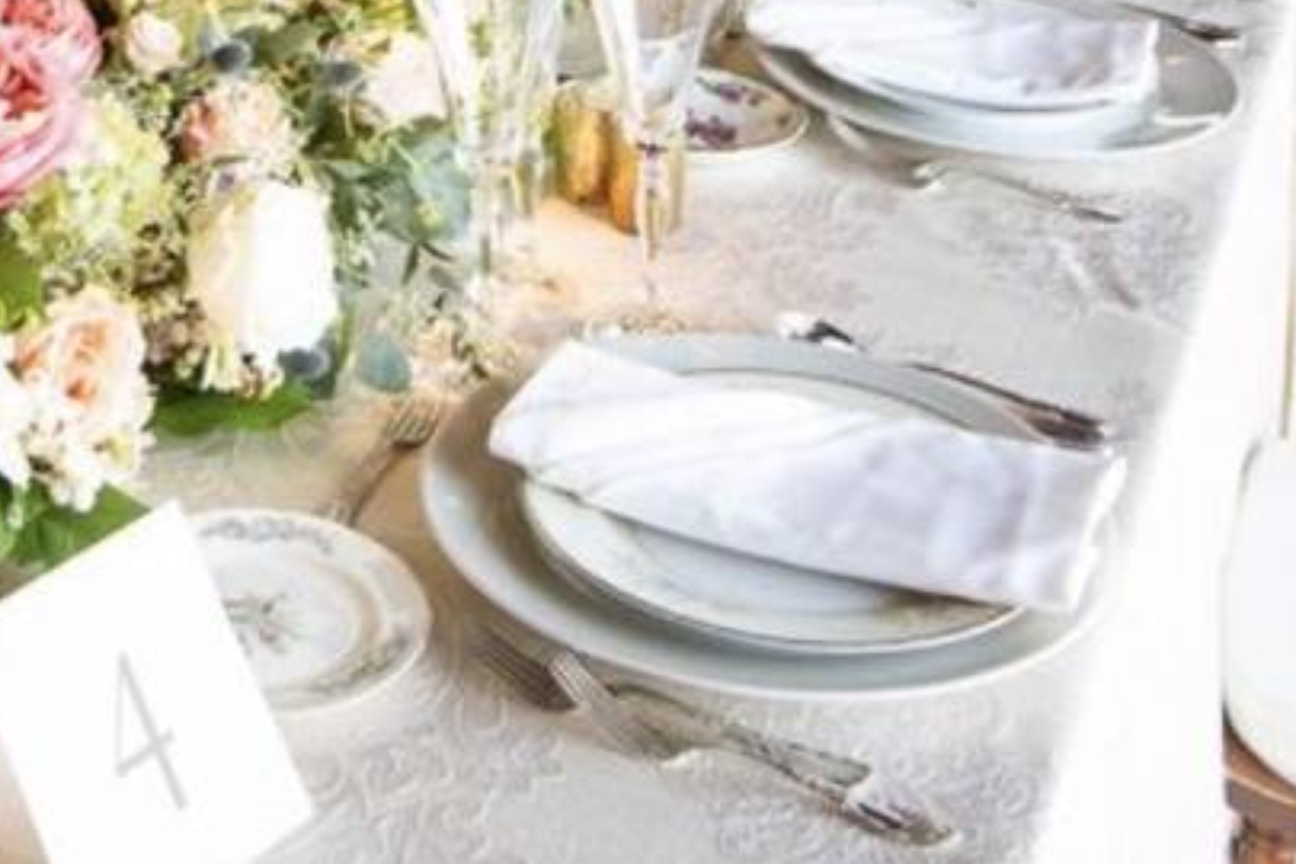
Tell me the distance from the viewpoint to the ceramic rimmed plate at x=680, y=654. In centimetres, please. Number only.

167.8

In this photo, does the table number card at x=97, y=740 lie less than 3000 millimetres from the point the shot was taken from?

Yes

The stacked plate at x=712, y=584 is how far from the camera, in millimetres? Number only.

1717

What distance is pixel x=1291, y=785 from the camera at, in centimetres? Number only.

218.7

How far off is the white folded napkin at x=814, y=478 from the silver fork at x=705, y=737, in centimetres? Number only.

18.8

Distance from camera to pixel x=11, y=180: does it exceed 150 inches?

No

